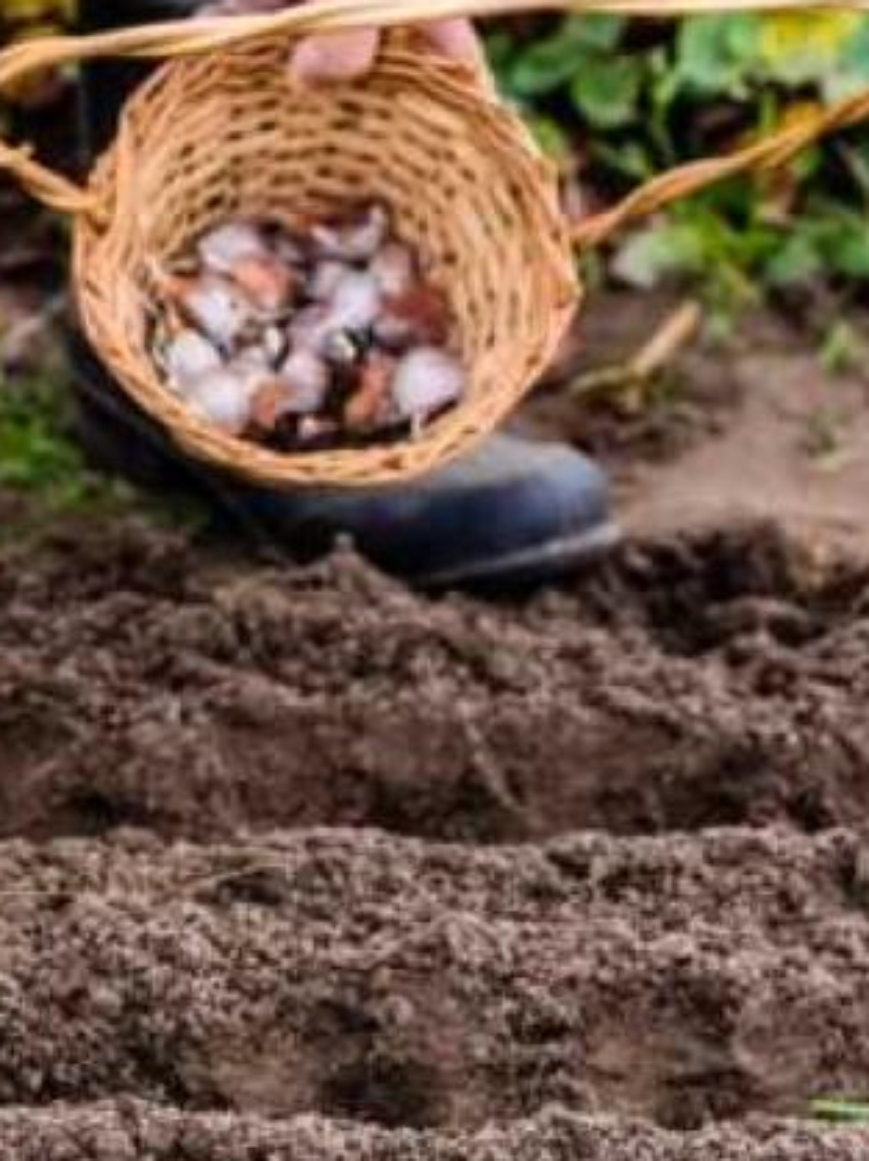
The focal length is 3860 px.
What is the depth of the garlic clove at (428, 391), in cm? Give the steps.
Opposite edges: (423, 345), (423, 425)
Real size ≈ 5.4 cm
Size in pixels = 425 − 345 = 80 px
Distance from the camera = focal length × real size ÷ size in pixels = 3860 × 5.4 ÷ 80 = 260.6 cm
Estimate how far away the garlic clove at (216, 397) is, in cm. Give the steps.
Opposite edges: (177, 389), (254, 389)
Real size ≈ 5.2 cm
Size in pixels = 254 − 177 = 77 px
Distance from the camera = focal length × real size ÷ size in pixels = 3860 × 5.2 ÷ 77 = 260.7 cm
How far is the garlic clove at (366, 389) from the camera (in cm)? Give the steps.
Opposite edges: (391, 358), (356, 434)
Real size ≈ 5.7 cm
Size in pixels = √((391 − 356)² + (434 − 358)²) = 84 px
Distance from the camera = focal length × real size ÷ size in pixels = 3860 × 5.7 ÷ 84 = 261.9 cm
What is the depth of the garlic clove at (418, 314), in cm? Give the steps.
Opposite edges: (372, 326), (452, 326)
Real size ≈ 5.5 cm
Size in pixels = 452 − 372 = 80 px
Distance from the camera = focal length × real size ÷ size in pixels = 3860 × 5.5 ÷ 80 = 265.4 cm
